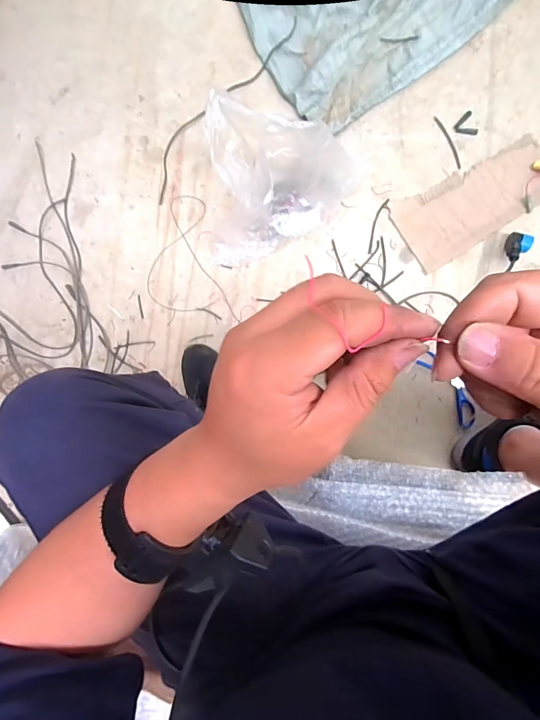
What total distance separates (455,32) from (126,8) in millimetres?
709

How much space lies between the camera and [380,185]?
735 millimetres

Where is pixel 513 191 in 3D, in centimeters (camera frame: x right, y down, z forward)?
(46.4, -32.1, 70.0)

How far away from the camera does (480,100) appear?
71.9 centimetres

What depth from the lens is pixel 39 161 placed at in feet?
2.715

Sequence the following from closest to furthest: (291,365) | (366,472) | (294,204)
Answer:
1. (291,365)
2. (366,472)
3. (294,204)

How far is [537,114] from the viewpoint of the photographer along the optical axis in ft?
2.336

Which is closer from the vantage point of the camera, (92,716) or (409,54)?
(92,716)

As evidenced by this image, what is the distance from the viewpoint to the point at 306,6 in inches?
29.61

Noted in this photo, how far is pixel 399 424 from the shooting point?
29.11 inches

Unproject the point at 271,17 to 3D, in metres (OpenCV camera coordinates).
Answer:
(0.002, -0.707, 0.759)

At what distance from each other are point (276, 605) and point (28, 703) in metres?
0.192

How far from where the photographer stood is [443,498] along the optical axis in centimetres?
50.0

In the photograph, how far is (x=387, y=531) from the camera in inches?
18.80

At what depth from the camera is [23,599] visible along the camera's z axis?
231 millimetres

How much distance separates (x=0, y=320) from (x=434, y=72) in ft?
3.491

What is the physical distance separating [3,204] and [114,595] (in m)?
0.940

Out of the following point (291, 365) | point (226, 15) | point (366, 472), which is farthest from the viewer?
point (226, 15)

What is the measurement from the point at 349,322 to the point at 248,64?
0.879 m

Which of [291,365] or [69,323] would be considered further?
[69,323]

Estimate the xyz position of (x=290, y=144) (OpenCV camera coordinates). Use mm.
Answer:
(33, -349, 596)

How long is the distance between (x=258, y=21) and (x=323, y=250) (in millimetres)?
495

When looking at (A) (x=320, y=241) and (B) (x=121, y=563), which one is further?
(A) (x=320, y=241)
